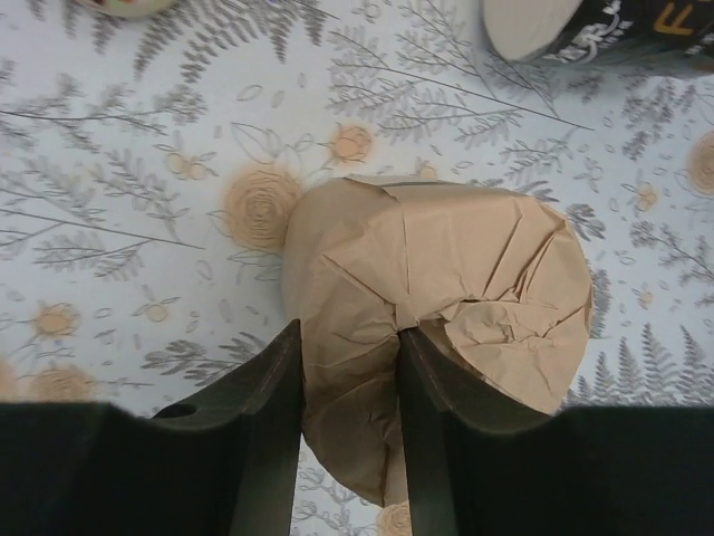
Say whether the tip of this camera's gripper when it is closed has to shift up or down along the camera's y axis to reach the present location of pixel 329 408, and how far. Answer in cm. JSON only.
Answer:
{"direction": "down", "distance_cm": 2.1}

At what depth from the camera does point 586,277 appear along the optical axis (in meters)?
0.139

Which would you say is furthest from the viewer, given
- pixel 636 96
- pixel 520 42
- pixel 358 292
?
pixel 636 96

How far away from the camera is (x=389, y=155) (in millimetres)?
231

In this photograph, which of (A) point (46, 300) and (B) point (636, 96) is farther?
(B) point (636, 96)

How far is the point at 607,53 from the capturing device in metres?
0.177

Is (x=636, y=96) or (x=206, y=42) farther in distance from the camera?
(x=636, y=96)

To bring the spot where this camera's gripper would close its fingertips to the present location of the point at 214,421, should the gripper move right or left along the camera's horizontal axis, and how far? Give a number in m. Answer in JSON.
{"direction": "left", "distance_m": 0.020}

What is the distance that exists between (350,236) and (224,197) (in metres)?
0.117

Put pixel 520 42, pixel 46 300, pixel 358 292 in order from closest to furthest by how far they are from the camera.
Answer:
pixel 358 292 < pixel 520 42 < pixel 46 300

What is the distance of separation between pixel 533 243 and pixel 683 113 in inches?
8.26

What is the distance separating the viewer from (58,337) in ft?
0.716

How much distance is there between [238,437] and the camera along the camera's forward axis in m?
0.063

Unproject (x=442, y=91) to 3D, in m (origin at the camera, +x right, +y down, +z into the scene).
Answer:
(0.045, -0.095, 0.229)

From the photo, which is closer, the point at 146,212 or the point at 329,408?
the point at 329,408

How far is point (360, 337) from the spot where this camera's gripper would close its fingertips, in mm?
22

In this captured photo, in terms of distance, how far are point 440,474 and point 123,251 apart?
196mm

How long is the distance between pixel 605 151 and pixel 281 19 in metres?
0.195

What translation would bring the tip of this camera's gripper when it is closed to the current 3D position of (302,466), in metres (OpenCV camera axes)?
(-0.031, 0.097, 0.114)

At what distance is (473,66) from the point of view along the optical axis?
0.753 feet

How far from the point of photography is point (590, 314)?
0.471ft

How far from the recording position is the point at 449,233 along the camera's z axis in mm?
129

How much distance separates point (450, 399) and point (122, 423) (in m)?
0.058

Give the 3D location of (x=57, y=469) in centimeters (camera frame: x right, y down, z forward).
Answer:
(-2.2, 1.4, 3.1)

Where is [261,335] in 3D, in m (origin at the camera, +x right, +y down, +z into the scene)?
(-0.052, 0.034, 0.239)

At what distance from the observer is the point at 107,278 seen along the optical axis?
217mm

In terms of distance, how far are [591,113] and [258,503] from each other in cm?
26.5
